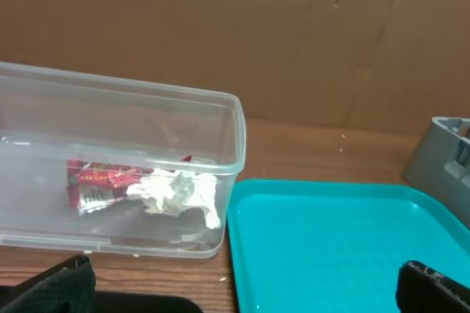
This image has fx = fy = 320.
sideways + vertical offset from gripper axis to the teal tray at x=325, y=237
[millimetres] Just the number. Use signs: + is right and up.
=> (90, -165)
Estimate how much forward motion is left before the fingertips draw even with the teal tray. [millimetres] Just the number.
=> 217
